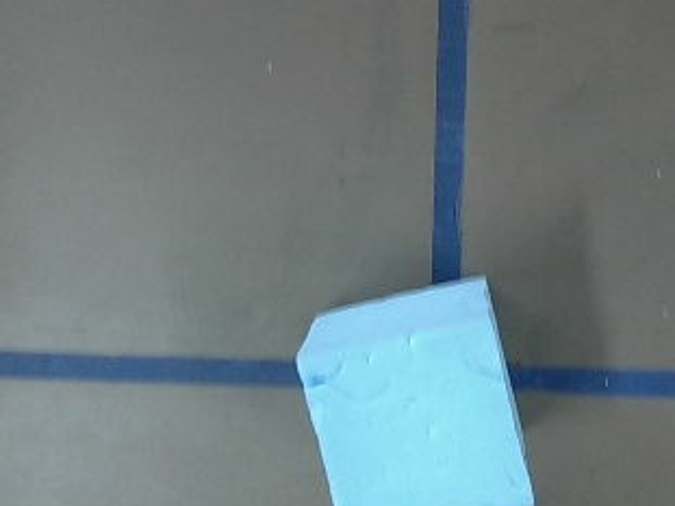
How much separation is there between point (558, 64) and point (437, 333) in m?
0.10

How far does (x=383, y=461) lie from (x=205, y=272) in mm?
99

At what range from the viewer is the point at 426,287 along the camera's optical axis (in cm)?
34.7

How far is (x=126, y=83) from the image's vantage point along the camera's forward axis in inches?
13.62

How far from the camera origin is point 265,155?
34.5 cm

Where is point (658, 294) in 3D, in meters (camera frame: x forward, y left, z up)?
(0.339, -0.111, -0.014)

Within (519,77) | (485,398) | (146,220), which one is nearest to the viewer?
(485,398)

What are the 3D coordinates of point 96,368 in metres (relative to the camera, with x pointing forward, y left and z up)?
(0.365, 0.084, -0.041)

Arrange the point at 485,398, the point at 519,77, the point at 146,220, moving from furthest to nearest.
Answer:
the point at 146,220 > the point at 519,77 > the point at 485,398

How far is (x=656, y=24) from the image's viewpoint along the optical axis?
0.32 meters

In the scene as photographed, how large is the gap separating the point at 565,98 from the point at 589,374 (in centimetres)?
9.6

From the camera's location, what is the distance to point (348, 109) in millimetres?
340

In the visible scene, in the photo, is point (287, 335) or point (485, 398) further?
point (287, 335)

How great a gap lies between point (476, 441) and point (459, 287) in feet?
0.20

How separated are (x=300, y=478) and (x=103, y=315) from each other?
3.56 inches

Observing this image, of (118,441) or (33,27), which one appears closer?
(33,27)

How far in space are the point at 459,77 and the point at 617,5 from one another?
0.185 ft

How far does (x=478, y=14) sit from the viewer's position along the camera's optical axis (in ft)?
1.08

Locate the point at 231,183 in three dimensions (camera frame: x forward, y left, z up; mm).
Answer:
(348, 36, 23)

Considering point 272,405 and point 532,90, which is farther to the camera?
point 272,405

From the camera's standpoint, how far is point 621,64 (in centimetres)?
32.7

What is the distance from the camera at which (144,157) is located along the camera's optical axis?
0.35m

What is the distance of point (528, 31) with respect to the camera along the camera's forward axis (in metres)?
0.33
